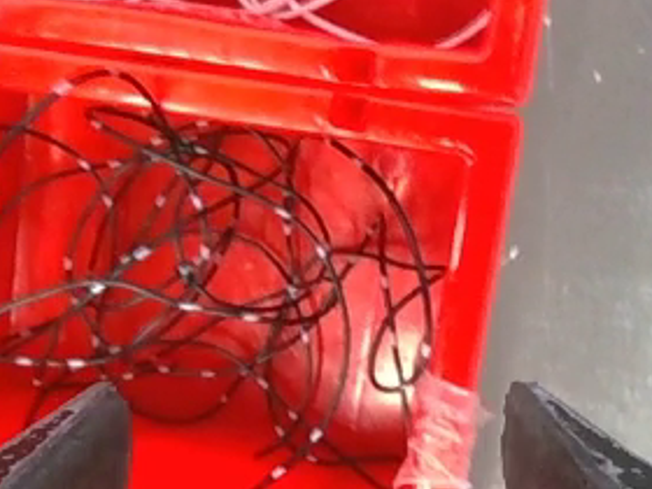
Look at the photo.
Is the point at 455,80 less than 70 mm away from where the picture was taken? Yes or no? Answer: no
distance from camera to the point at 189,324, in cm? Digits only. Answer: 28.3
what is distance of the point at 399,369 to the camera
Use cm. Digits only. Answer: 26.8
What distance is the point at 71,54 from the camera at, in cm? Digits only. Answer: 20.6
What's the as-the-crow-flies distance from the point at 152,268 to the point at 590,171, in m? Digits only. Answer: 0.134
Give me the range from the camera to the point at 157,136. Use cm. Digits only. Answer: 27.4
